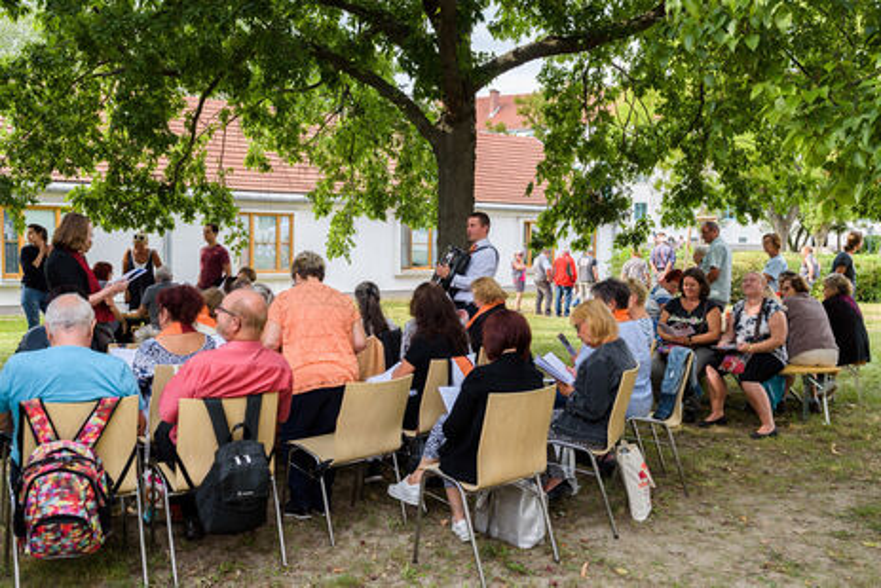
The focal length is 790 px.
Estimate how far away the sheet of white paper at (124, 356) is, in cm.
512.1
